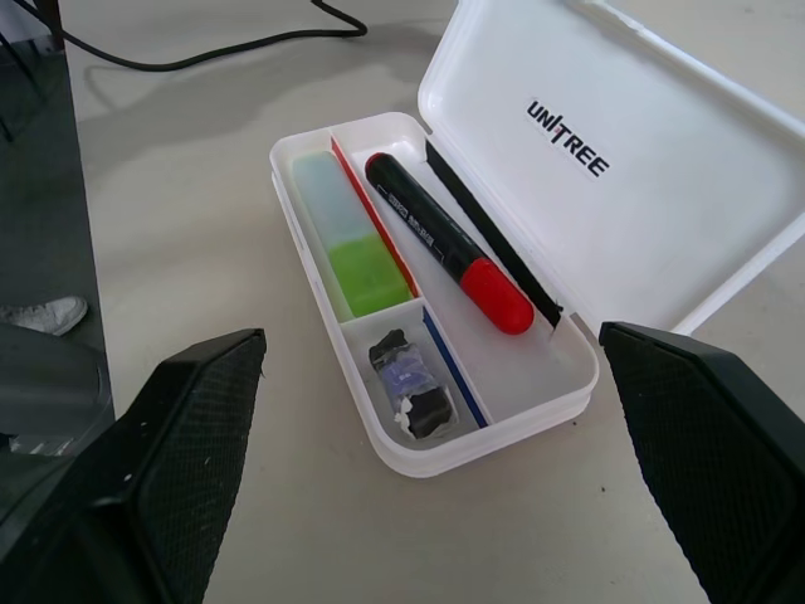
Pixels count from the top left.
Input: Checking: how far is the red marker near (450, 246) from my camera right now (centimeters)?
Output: About 22 centimeters from the camera.
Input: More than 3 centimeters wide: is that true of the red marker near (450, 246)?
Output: nope
